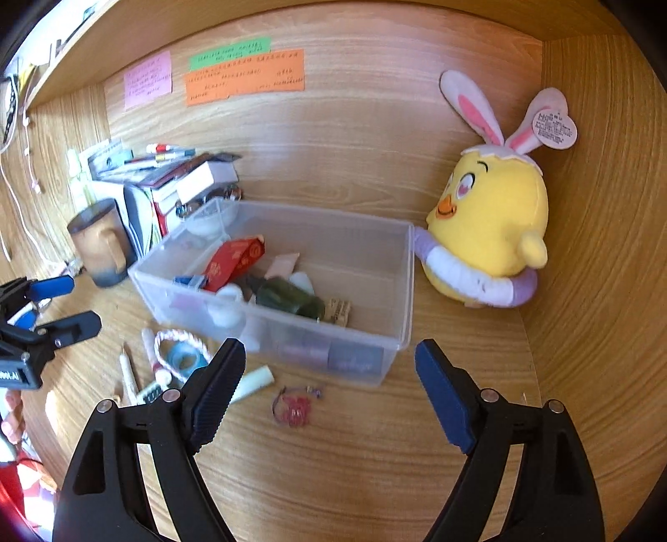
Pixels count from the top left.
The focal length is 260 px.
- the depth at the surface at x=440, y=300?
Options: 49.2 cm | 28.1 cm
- 28.1 cm
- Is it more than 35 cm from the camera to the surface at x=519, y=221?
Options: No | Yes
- No
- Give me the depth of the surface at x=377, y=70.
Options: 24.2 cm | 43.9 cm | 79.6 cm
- 24.2 cm
